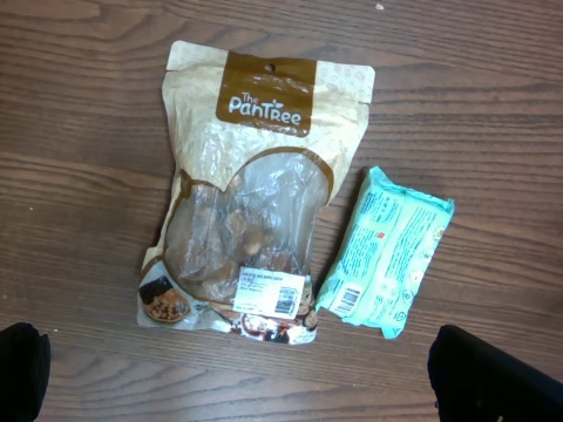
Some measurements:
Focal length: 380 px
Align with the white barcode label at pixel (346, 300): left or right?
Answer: right
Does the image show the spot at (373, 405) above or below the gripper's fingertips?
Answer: below
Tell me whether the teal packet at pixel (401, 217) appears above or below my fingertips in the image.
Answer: above
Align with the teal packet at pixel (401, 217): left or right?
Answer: right
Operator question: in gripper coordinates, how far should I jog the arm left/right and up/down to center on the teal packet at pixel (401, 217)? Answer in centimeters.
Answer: right: 13.3 cm / down: 6.0 cm
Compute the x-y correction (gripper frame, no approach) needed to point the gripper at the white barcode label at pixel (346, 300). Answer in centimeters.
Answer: right: 9.4 cm / down: 12.5 cm
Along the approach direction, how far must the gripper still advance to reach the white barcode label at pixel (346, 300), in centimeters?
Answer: about 17.1 cm
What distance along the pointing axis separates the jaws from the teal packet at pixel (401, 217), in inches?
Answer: about 7.5 in
